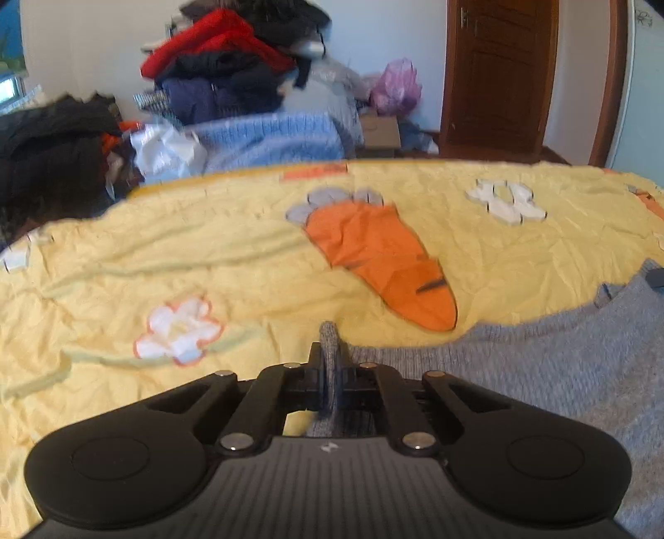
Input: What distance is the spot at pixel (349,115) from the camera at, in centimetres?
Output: 136.4 centimetres.
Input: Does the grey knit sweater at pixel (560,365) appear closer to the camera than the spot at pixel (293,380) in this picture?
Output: No.
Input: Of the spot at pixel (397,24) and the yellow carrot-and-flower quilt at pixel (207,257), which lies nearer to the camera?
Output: The yellow carrot-and-flower quilt at pixel (207,257).
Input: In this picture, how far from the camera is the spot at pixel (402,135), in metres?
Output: 1.626 metres.
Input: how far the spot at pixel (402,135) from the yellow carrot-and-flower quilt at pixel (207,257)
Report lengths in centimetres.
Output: 168.1 centimetres.
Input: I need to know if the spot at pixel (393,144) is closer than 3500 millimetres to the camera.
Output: Yes.
